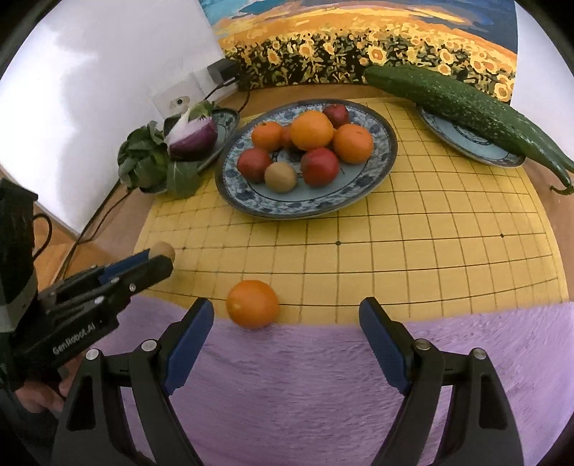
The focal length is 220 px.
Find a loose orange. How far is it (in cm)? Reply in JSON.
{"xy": [253, 304], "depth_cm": 12.0}
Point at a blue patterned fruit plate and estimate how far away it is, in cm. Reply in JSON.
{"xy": [384, 143], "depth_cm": 17.3}
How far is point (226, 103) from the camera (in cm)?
36.0
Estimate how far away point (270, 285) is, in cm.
15.6
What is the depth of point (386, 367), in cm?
7.2
